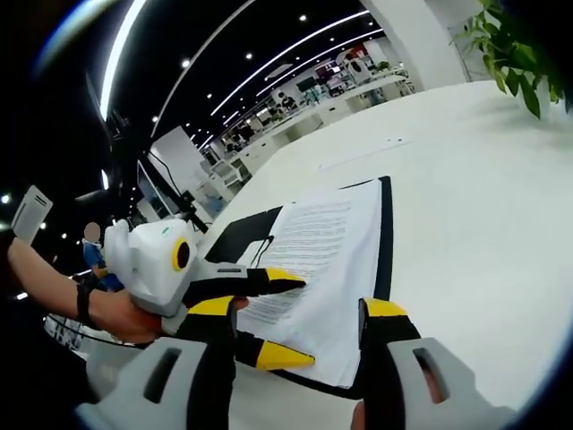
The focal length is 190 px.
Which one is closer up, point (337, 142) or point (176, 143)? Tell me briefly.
It's point (337, 142).
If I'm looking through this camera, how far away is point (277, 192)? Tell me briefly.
Depth: 0.553 m.
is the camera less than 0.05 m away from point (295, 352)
No
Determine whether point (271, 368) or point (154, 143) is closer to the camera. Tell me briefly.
That's point (271, 368).
